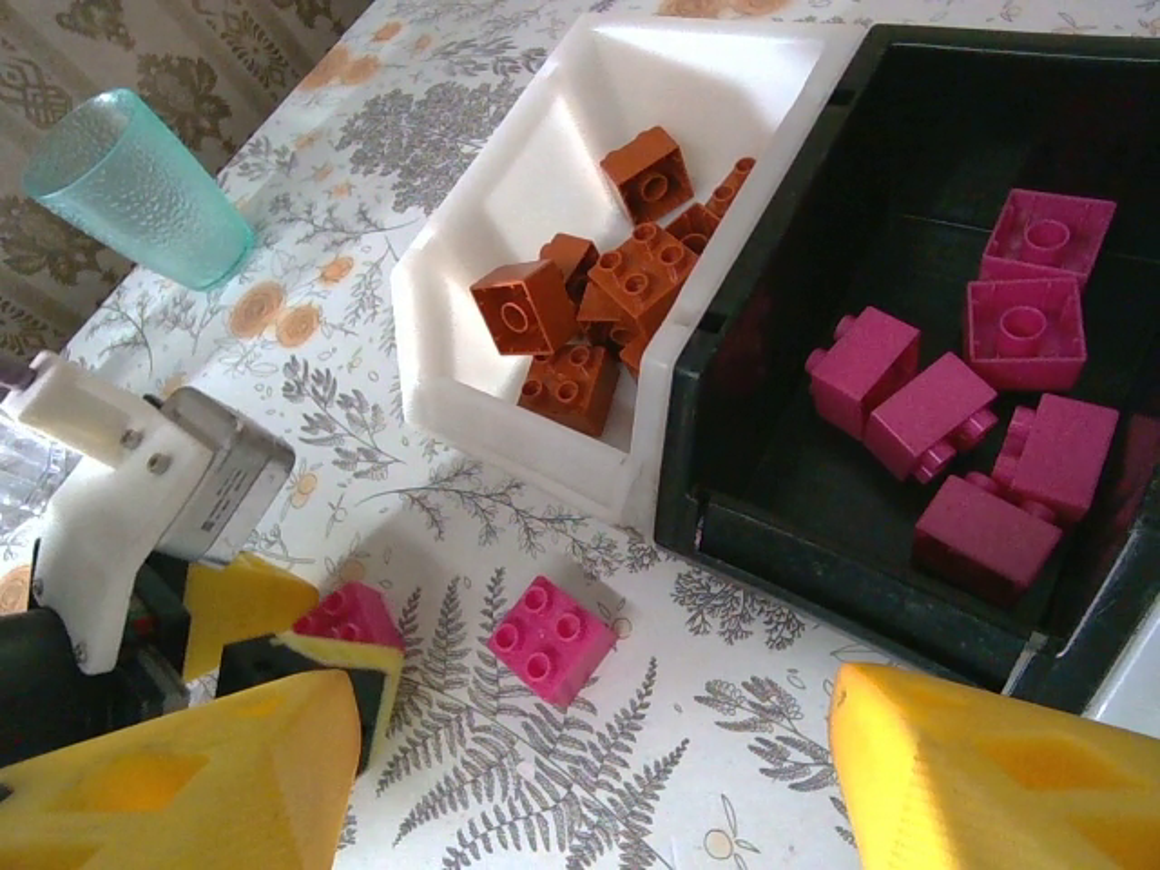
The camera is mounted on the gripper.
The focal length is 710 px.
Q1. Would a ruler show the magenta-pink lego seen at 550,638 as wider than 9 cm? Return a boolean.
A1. false

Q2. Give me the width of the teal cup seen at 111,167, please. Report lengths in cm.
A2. 6.7 cm

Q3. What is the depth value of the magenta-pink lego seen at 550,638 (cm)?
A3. 24.0 cm

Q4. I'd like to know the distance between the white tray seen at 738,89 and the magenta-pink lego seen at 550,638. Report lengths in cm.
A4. 21.7 cm

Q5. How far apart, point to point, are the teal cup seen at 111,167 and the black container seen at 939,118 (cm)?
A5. 38.0 cm

